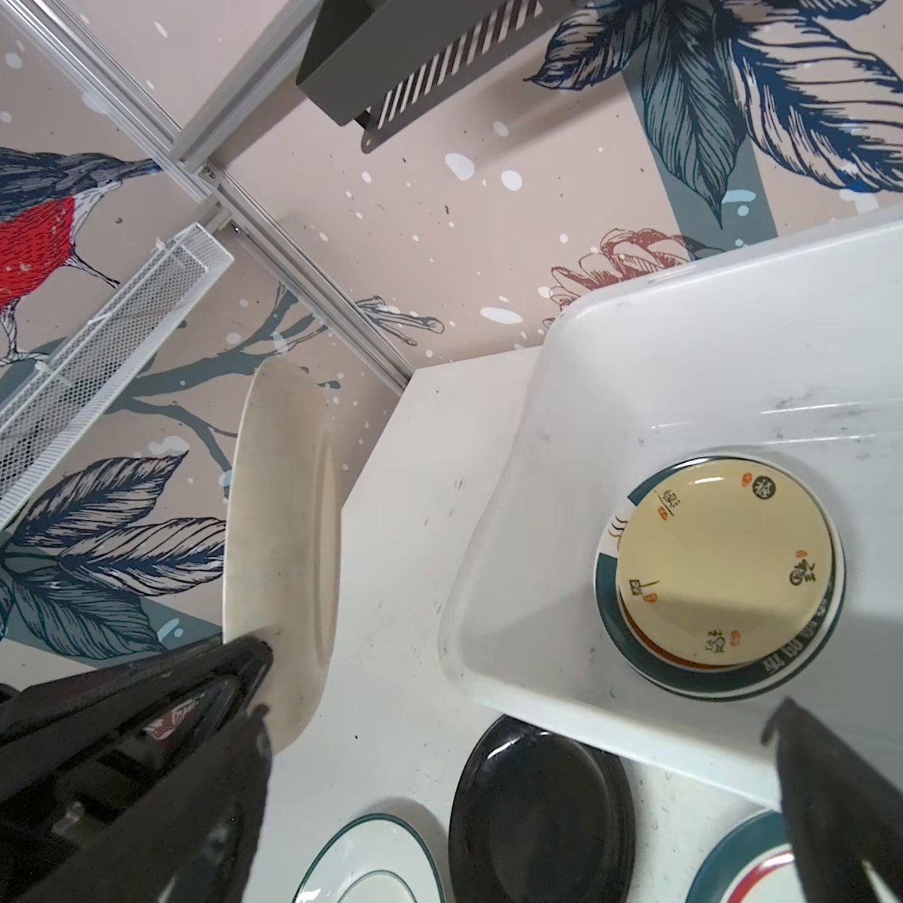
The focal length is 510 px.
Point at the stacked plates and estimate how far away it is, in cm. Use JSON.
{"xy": [725, 571], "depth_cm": 37.9}
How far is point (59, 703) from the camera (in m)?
0.17
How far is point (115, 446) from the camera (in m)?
0.62
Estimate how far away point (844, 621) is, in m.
0.33
